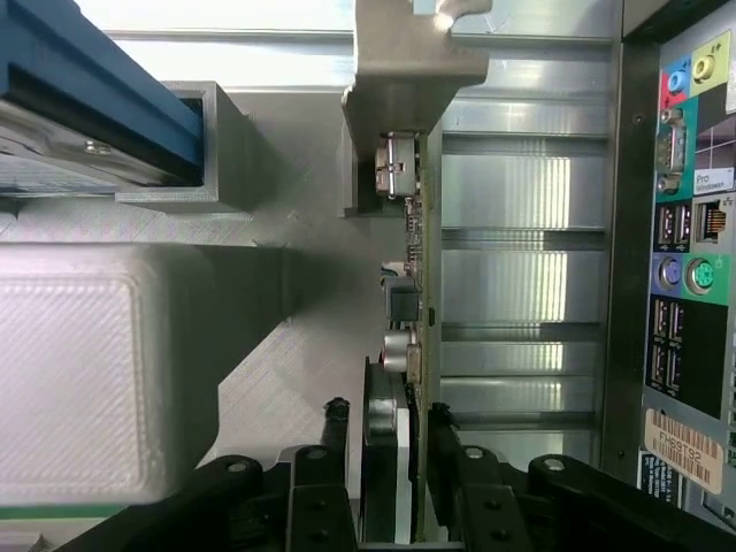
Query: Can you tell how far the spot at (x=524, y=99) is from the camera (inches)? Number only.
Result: 7.4
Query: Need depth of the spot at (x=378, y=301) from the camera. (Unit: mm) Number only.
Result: 188
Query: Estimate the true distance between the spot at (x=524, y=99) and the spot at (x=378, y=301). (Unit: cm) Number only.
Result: 10.4
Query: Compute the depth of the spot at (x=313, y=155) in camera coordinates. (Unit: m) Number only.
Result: 0.183
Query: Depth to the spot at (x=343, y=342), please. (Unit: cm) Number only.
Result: 18.9
